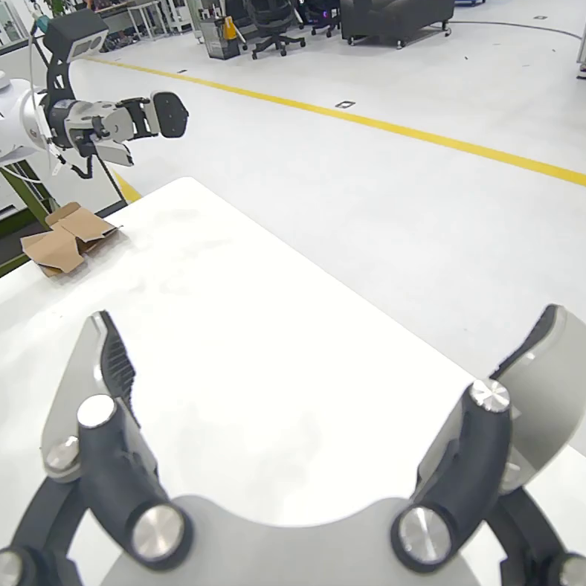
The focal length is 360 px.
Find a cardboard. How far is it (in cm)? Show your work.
Location: (76, 231)
Endpoints: (37, 264), (92, 213)
Span in the image = √((92 − 37)² + (264 − 213)²) = 75 px
True span ≈ 13.6 cm
Distance from the camera = focal length × true span / span in the image = 360 × 13.6 / 75 = 65.3 cm
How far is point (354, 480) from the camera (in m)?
0.324
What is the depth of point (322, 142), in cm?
202.1
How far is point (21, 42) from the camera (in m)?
1.262
